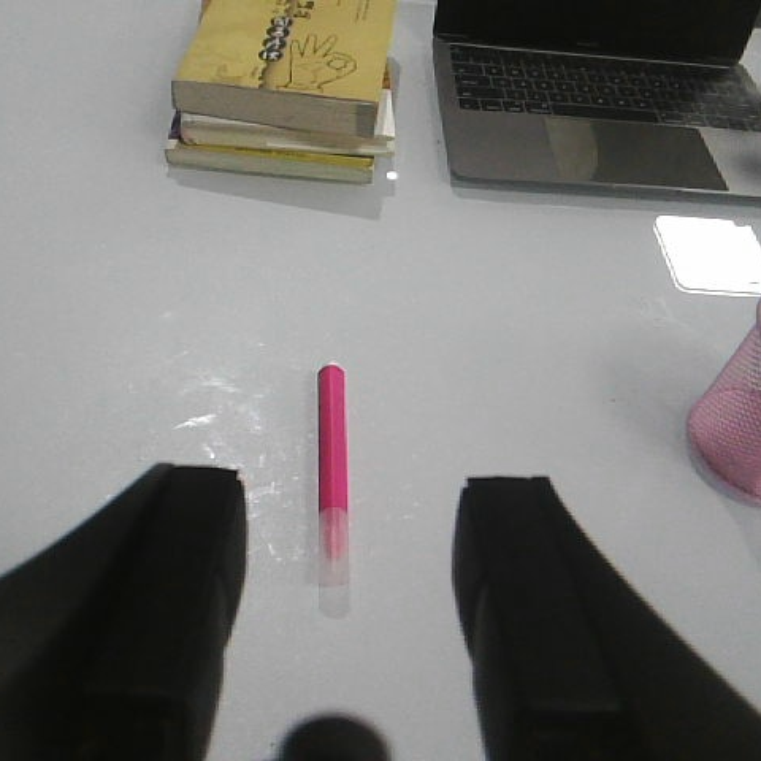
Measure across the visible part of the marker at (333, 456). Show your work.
Actual span ~ 12.2 cm
Edge pixels: (333, 365), (333, 579)
Span in pixels = 579 - 365 = 214 px
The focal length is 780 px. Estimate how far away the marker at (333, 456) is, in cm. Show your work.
Depth = focal length * actual span / span in pixels = 780 * 12.2 / 214 = 44.5 cm
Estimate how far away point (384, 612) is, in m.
0.375
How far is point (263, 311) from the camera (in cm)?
49.4
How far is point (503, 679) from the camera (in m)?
0.081
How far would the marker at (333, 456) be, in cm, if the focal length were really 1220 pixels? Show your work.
Depth = focal length * actual span / span in pixels = 1220 * 12.2 / 214 = 69.6 cm
